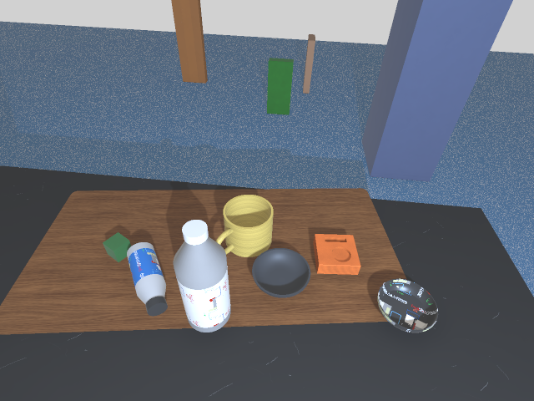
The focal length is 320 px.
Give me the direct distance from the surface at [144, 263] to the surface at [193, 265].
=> 17 centimetres
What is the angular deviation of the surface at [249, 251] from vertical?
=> 0 deg
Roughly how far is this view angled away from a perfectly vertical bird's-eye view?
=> 49 deg
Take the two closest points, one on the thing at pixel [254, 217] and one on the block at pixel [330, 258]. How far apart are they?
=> 8 centimetres
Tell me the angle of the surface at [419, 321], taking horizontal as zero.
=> 0 deg
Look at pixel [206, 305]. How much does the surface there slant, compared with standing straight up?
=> 0 deg
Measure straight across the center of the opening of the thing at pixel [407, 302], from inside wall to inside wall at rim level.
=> 9 centimetres
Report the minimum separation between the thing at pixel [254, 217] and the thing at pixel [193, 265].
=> 5 centimetres
